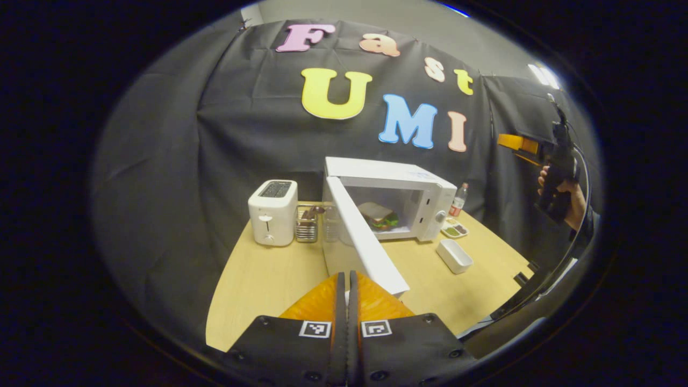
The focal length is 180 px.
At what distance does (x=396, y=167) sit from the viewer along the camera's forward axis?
2.081 ft

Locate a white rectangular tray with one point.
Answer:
(454,255)

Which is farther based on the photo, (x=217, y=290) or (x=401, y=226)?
(x=401, y=226)

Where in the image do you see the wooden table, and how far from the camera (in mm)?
[269,279], 373 mm

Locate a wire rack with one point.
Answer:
(307,225)

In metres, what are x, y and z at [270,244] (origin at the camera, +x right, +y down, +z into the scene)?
(-0.234, 0.169, 0.492)

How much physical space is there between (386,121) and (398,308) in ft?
2.919

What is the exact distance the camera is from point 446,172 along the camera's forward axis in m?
0.968

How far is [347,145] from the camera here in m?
0.792

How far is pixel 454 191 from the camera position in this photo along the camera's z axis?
50.9cm

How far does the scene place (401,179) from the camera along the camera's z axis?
0.495 metres

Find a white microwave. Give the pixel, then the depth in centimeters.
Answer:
(400, 185), 49.6 centimeters

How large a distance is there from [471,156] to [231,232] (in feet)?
5.409

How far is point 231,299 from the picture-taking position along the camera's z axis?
10.84 inches

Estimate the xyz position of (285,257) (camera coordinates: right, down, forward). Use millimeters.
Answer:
(-177, 204, 469)

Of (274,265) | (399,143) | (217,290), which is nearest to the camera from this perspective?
(217,290)

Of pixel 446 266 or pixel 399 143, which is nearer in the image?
pixel 446 266

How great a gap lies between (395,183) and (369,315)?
0.450 metres

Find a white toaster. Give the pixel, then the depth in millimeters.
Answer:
[272, 211], 453 millimeters

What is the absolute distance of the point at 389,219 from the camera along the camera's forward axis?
65.5 centimetres

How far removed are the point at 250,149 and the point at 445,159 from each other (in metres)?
1.100

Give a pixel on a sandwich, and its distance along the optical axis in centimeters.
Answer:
[379, 216], 64.7 centimeters

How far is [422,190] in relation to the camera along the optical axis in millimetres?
530
